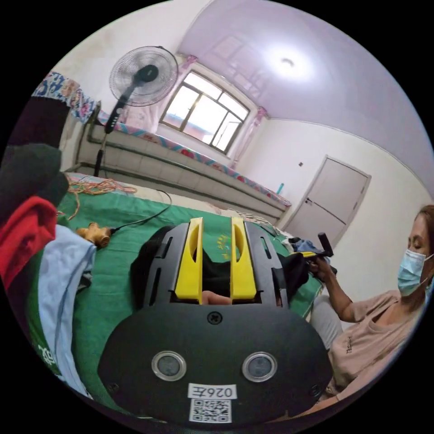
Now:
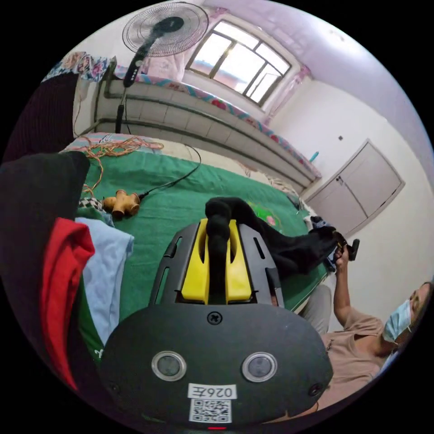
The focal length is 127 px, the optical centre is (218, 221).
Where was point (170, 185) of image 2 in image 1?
[141, 222]
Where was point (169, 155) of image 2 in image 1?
[141, 197]
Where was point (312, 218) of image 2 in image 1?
[290, 240]
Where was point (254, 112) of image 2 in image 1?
[220, 159]
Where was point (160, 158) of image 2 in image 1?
[132, 199]
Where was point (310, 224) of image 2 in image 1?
[289, 245]
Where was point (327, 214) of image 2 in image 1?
[304, 234]
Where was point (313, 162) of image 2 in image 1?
[280, 193]
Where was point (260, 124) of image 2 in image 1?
[226, 168]
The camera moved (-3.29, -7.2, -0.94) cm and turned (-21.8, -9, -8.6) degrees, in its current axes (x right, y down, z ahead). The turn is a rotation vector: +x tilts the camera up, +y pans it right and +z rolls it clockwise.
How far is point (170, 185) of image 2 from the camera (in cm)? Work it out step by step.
Match in image 1: (141, 222)
Lens distortion: too large to triangulate
Estimated depth ≈ 49.2 cm
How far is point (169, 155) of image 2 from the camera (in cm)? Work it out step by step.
Match in image 1: (141, 197)
Lens distortion: too large to triangulate
Estimated depth ≈ 60.1 cm
